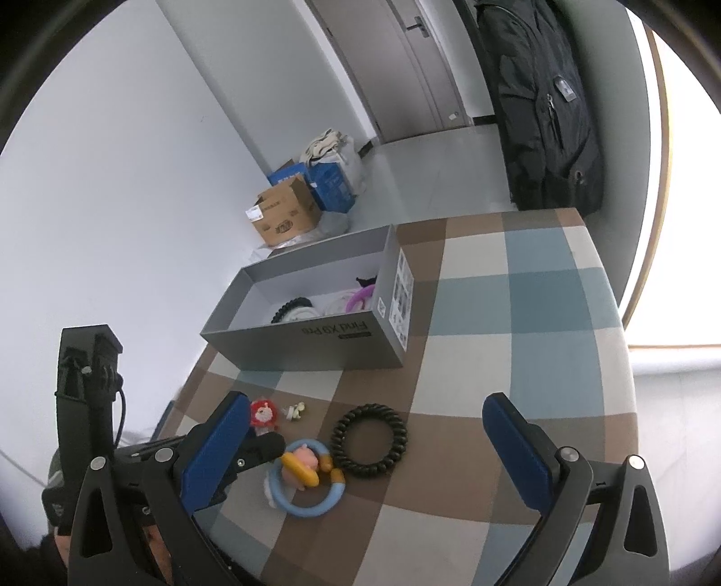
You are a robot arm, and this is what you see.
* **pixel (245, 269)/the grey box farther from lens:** pixel (245, 269)
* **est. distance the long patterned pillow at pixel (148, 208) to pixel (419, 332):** not in the image
